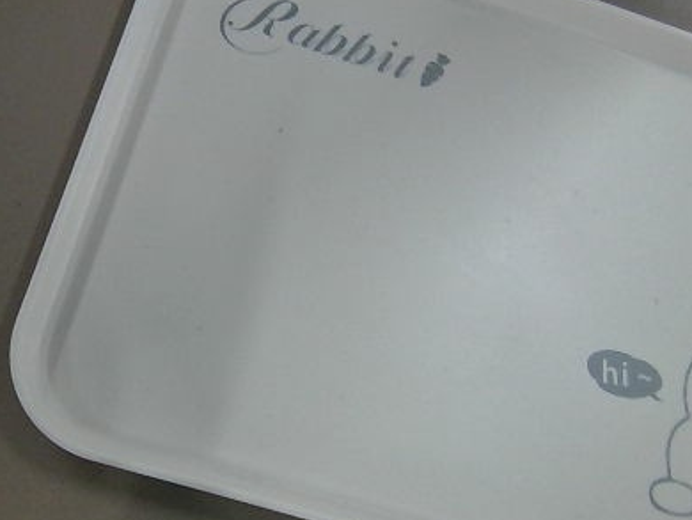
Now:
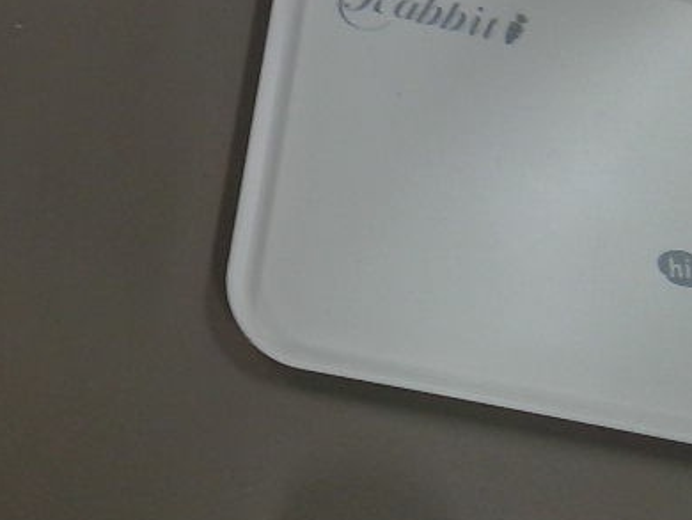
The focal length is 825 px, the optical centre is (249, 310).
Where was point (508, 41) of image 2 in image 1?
[424, 83]
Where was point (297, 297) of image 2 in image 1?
[116, 363]
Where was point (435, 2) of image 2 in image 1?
[340, 31]
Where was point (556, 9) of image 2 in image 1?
[484, 52]
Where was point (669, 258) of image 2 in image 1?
[603, 359]
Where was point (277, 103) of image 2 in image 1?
[126, 125]
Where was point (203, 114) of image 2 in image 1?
[32, 129]
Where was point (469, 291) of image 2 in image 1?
[340, 377]
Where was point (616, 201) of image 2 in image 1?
[540, 284]
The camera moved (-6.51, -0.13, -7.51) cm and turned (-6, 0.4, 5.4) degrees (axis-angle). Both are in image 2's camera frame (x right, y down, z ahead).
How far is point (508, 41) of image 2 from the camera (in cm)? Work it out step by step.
Match in image 1: (424, 83)
Lens distortion: small
Without the rotation = (424, 83) rotated by (6, -0.4, -5.4) degrees = (397, -29)
Disparity in x = 397 − 508 = -111 px
Pixels from centre = 397 − 249 = 148 px
Depth = (focal length × move right − pixels from centre × move ahead) ÷ disparity = (825 × (-6.51) − 148 × (-7.51)) ÷ (-111) = (-5370.75 − (-1111.48)) ÷ (-111) = -4259.27 ÷ (-111) = 38.4 cm
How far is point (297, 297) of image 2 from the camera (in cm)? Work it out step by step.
Match in image 1: (116, 363)
Lens distortion: small
Without the rotation = (116, 363) rotated by (6, -0.4, -5.4) degrees = (112, 289)
Disparity in x = 112 − 297 = -185 px
Pixels from centre = 112 − 249 = -137 px
Depth = (focal length × move right − pixels from centre × move ahead) ÷ disparity = (825 × (-6.51) − (-137) × (-7.51)) ÷ (-185) = (-5370.75 − 1028.87) ÷ (-185) = -6399.62 ÷ (-185) = 34.6 cm
